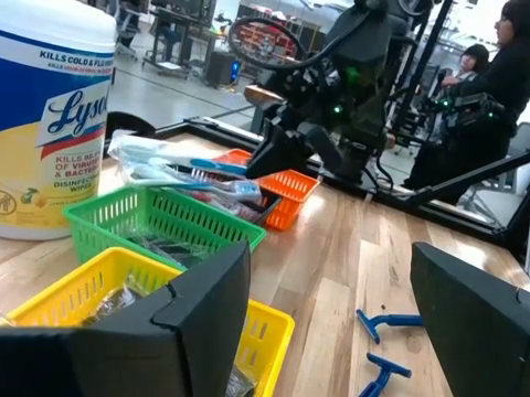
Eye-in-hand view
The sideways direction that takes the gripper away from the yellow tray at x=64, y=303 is right.
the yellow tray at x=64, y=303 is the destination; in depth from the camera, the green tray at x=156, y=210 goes closer
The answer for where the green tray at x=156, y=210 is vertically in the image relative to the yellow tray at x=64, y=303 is up.
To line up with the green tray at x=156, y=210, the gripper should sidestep left.
